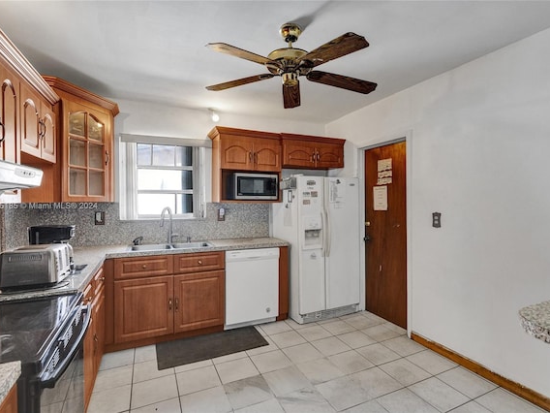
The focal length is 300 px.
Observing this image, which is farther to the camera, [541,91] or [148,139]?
[148,139]

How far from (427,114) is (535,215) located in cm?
124

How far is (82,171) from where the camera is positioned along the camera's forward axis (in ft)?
8.96

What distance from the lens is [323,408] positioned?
1.99 meters

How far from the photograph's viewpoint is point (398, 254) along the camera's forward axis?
3.24 metres

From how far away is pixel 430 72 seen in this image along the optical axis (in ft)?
8.46

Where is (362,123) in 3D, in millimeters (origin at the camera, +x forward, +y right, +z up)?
(3593, 1051, 989)

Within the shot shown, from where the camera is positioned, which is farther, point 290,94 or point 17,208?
point 17,208

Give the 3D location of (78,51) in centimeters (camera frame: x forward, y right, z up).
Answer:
(226, -143, 113)

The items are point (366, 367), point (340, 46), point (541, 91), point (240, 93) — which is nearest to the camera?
point (340, 46)

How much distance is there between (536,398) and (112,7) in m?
3.59

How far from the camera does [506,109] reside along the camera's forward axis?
2.14 metres

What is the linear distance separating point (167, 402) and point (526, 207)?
278 centimetres

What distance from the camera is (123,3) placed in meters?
1.73

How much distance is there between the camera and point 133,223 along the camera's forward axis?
3.37 m

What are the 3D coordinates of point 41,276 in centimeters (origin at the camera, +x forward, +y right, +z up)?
(175, -131, -39)

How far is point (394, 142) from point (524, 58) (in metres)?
1.29

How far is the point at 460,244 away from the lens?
8.10 feet

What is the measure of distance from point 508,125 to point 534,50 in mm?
488

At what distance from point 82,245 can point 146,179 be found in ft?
3.09

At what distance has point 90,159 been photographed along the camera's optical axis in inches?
111

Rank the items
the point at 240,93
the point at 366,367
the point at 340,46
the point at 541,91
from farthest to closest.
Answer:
the point at 240,93
the point at 366,367
the point at 541,91
the point at 340,46

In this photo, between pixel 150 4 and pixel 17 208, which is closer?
pixel 150 4
